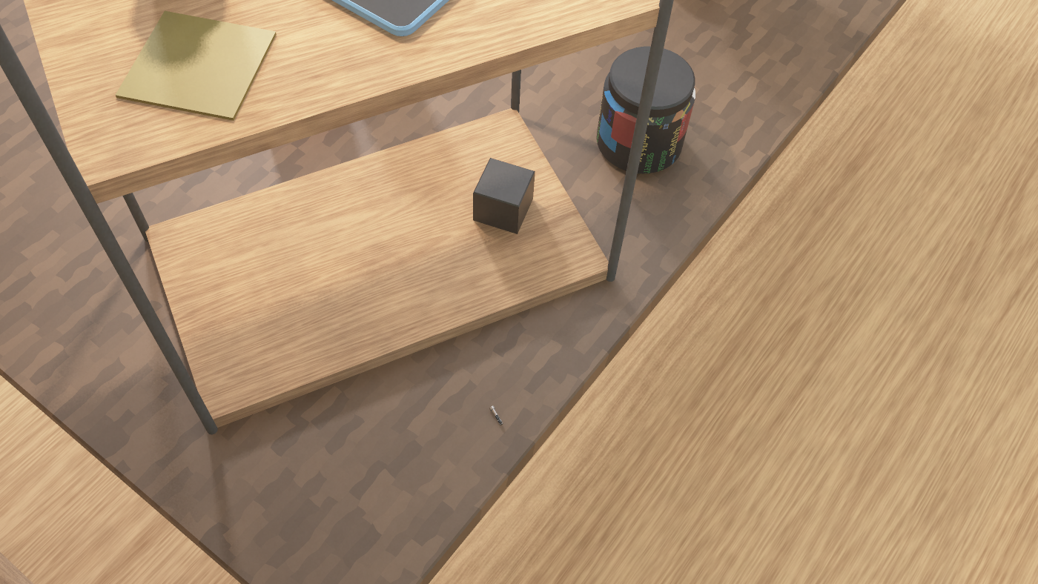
Q1. How far are the point at column 62, row 64 and the point at column 535, row 145 from each other? Use centimetres.
A1. 49 cm

Q2. In this picture, how far from the camera is the point at column 594, row 402? Use centimetres.
A2. 176 cm

Q3. Depth check: is the point at column 144, row 220 in front of the tile at column 197, row 65 from the camera's point of view? Answer yes or no.
A3. No

Q4. The block at column 503, row 196 is how far from the camera? Use centimetres.
A4. 93 cm

Q5. camera distance: the point at column 27, row 64 less than the point at column 62, row 64? Answer yes or no.
A5. No

Q6. For this image, determine the depth of the jar at column 662, row 115. Use centimetres.
A6. 95 cm

Q7. depth from camera for the point at column 312, row 287
Use centimetres.
A7. 92 cm

